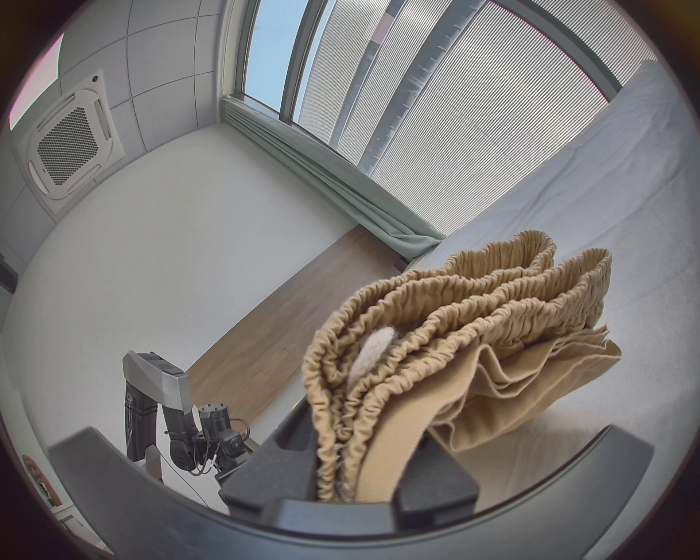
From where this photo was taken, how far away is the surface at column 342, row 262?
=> Maybe 1171 mm.
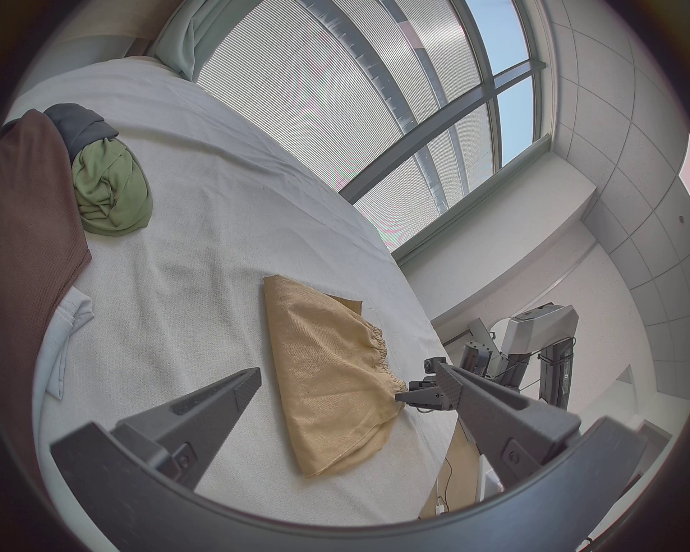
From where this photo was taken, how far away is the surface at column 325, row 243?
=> Maybe 511 mm.
